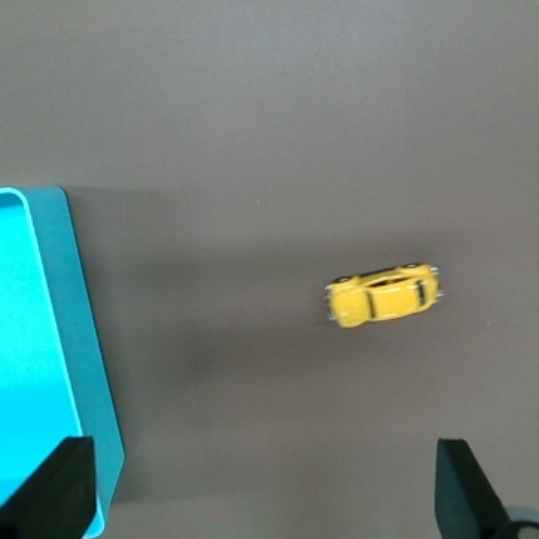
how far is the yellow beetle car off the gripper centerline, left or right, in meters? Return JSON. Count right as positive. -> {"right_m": 0.092}
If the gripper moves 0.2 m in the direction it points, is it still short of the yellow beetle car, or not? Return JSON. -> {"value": true}
